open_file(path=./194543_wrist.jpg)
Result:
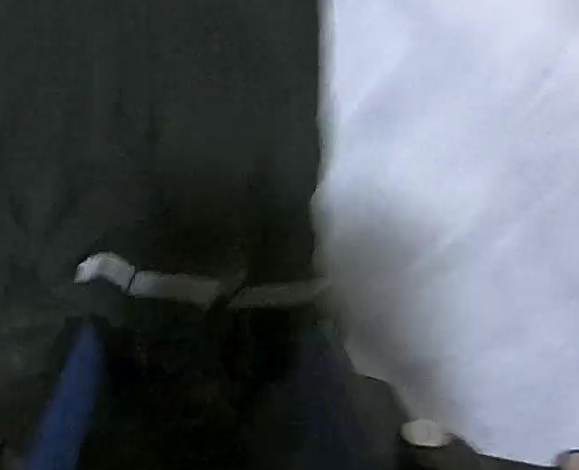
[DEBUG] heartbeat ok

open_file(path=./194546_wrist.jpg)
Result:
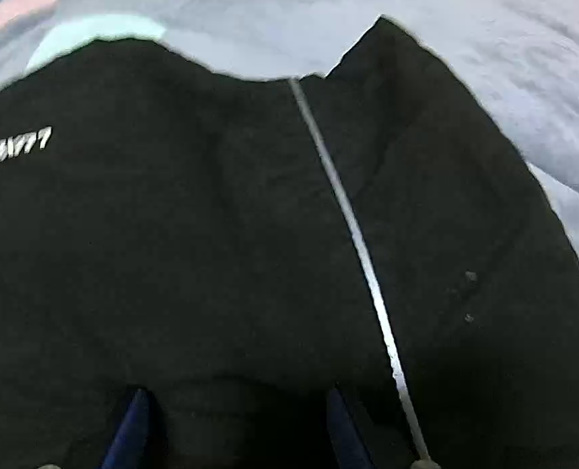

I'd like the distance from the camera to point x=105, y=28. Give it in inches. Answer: approximately 15.8 inches
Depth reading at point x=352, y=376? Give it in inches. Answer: approximately 4.3 inches
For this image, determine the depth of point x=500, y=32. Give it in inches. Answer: approximately 12.8 inches
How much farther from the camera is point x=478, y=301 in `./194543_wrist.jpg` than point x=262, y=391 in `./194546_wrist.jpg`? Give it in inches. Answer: 2.3 inches
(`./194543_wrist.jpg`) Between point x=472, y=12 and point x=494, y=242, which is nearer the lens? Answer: point x=494, y=242
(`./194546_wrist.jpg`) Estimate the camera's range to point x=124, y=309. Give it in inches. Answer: approximately 4.5 inches
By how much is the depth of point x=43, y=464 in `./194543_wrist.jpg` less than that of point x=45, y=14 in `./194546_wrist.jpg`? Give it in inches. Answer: 15.8 inches
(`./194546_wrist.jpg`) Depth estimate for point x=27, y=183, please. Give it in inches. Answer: approximately 5.1 inches
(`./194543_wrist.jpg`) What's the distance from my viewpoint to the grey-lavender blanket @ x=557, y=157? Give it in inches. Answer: approximately 7.1 inches
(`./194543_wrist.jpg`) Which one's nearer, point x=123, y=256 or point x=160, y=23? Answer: point x=123, y=256
